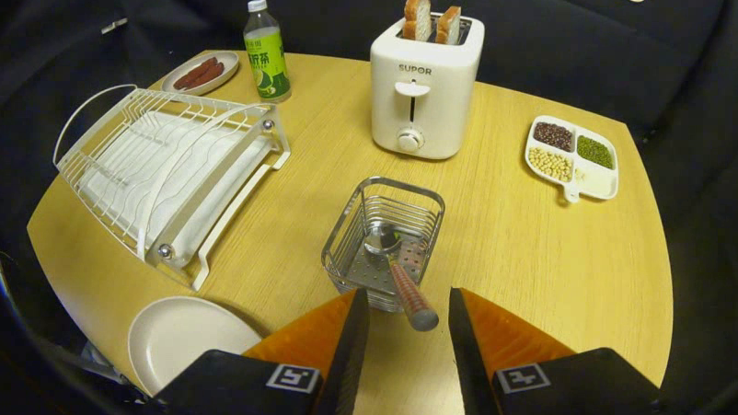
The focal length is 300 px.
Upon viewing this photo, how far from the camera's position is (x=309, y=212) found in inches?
13.40

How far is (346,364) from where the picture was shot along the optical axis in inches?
3.45

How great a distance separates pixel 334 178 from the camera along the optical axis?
36.8cm

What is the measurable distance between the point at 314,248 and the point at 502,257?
0.194 meters

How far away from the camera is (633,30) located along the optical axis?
12.97 inches

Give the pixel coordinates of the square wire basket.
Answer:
(383, 231)

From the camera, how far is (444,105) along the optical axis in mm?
301

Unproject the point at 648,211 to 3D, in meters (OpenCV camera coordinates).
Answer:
(0.384, 0.022, 0.287)

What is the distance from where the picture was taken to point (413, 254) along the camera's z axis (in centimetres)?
28.8

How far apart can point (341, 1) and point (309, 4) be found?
79 millimetres

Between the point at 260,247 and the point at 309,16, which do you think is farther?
the point at 309,16

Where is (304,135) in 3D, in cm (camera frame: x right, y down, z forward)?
(-9.7, -11.7, 42.3)

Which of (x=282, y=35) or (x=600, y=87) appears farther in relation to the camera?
(x=282, y=35)

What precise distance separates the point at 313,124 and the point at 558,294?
0.413 metres

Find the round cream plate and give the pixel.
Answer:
(178, 337)

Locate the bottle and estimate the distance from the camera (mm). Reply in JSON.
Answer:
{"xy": [267, 54], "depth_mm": 396}

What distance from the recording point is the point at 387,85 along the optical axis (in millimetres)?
300

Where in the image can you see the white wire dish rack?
(169, 167)

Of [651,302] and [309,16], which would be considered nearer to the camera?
[651,302]

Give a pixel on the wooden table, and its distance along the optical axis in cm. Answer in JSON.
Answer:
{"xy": [556, 263], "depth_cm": 27.0}

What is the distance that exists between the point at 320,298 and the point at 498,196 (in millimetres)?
235

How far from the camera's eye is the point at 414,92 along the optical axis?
0.924ft

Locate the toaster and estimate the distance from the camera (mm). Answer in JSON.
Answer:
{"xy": [422, 94], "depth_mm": 282}
